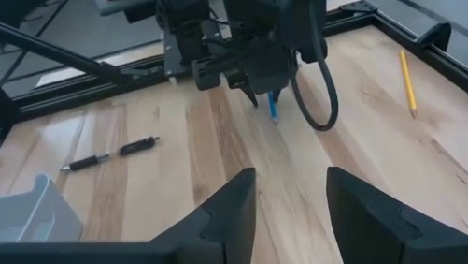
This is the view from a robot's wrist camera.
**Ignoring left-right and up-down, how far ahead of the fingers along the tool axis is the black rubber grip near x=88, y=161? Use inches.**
Roughly 11.6 inches.

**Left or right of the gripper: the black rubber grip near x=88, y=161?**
Going by the photo, left.

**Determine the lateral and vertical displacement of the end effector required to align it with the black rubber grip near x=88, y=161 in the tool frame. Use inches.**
Move 10.4 inches to the left and 5.8 inches down.

